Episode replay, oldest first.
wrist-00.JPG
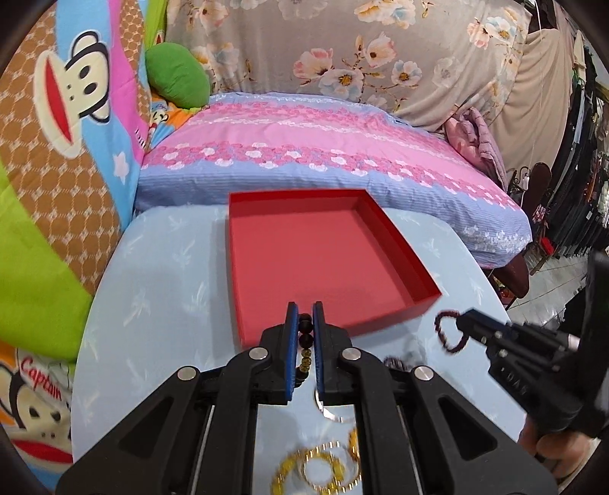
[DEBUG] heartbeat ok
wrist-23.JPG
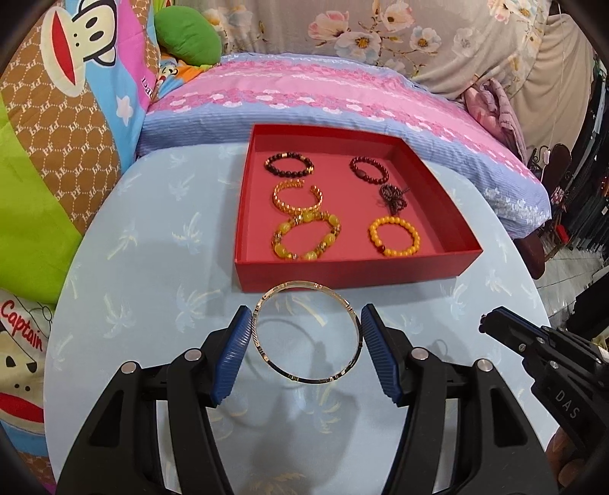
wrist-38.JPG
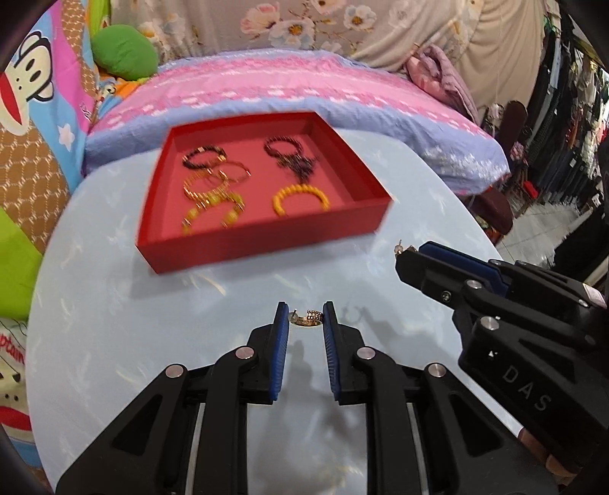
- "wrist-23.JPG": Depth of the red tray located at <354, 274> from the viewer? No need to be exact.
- around 190 millimeters
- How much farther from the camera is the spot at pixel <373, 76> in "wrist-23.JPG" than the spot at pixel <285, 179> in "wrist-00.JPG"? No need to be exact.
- 333 millimeters
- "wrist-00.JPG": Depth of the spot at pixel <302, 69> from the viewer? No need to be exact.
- around 876 millimeters
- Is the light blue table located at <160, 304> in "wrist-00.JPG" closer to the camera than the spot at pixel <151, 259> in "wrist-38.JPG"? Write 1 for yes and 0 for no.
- 0
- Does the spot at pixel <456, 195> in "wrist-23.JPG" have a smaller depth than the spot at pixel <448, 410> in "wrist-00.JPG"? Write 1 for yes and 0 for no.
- 0
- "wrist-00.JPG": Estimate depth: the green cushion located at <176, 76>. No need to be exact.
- around 556 millimeters
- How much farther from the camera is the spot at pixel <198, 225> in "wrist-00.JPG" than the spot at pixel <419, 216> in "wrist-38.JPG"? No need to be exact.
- 70 millimeters
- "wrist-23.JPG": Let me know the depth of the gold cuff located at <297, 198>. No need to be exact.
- around 281 millimeters
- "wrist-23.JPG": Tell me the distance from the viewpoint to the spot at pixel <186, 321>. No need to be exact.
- around 175 millimeters
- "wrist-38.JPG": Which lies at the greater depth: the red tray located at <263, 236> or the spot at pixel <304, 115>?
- the spot at pixel <304, 115>
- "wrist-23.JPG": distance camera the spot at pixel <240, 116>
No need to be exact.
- around 366 millimeters
